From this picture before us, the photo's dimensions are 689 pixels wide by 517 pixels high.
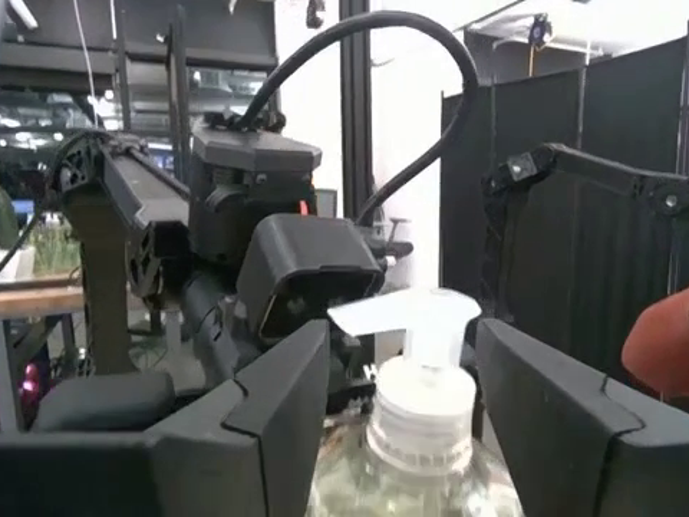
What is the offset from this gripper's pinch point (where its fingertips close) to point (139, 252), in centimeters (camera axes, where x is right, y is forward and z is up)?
(-13.4, 16.7, 2.4)

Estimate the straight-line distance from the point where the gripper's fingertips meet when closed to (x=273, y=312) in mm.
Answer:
99

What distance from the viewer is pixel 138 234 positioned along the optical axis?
0.276 metres

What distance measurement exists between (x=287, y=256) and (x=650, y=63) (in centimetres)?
226.1

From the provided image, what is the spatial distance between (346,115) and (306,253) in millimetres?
505

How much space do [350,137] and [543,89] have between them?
2.071 metres

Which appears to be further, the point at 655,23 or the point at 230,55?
the point at 230,55

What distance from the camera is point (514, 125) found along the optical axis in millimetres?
2520

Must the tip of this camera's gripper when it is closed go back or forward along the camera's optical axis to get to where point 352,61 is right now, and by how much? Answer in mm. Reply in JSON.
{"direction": "forward", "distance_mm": 535}

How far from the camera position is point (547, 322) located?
8.029 ft

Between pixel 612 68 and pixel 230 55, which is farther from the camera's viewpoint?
pixel 230 55

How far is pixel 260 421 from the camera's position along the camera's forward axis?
6.1 cm

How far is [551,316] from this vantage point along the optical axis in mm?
2415

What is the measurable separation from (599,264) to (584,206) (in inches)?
11.42

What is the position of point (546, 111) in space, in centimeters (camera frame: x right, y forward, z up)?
(103.0, 232.7, 75.0)

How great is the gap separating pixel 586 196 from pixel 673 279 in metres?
0.553

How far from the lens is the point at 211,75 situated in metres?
4.433

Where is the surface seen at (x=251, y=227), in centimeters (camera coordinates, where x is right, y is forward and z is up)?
(-4.6, 23.6, 1.5)

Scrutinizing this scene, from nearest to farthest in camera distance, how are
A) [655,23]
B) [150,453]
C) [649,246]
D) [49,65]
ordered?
[150,453]
[649,246]
[655,23]
[49,65]

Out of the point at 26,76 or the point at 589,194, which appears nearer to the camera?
the point at 589,194

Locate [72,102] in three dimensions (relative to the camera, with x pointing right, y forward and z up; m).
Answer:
(-2.267, 3.958, 1.300)

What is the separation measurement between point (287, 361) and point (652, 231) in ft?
7.434

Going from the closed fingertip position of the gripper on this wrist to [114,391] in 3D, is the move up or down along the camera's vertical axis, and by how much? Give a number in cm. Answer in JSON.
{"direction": "down", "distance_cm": 3.0}

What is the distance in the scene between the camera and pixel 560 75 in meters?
2.247

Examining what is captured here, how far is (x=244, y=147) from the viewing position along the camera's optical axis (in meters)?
0.227

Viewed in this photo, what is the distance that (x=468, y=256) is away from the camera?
290.2cm

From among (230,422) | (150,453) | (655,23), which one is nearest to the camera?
(150,453)
